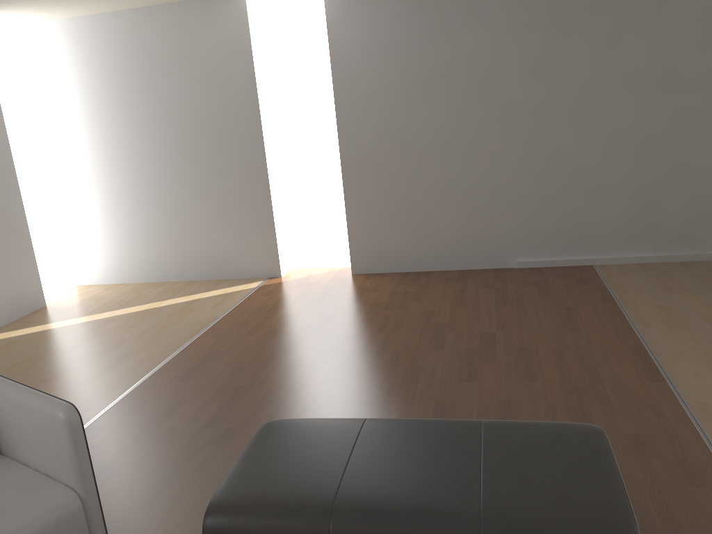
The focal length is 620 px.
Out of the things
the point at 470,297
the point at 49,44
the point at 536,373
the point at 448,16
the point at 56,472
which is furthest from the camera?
the point at 49,44

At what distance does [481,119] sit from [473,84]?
302 millimetres

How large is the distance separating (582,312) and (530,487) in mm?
2639

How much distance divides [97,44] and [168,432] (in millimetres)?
4216

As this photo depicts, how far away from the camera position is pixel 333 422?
2.35 m

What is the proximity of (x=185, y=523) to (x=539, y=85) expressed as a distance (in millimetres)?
4273

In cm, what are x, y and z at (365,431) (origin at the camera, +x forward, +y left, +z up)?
(225, -3, -60)

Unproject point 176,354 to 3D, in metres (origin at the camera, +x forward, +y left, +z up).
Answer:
(4.19, 1.22, -0.60)

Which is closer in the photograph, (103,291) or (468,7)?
(468,7)

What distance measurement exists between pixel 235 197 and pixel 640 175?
360 cm

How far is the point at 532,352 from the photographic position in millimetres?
3662

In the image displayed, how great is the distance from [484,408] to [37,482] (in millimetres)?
1962

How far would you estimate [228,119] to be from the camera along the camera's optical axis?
570 cm

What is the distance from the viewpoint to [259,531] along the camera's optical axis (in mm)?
1855

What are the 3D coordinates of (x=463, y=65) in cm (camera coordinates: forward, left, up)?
(517, -90, 169)

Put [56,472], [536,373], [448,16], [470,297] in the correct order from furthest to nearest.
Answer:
[448,16] → [470,297] → [536,373] → [56,472]

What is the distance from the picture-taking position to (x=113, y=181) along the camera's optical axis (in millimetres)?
6104

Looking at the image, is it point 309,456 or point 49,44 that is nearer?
point 309,456

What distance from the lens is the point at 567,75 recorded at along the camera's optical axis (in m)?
5.03

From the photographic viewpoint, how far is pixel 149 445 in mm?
3013

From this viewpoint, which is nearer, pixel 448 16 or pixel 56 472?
pixel 56 472

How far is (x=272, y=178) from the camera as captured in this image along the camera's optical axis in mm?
5879

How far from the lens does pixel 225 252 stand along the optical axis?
6.06 m
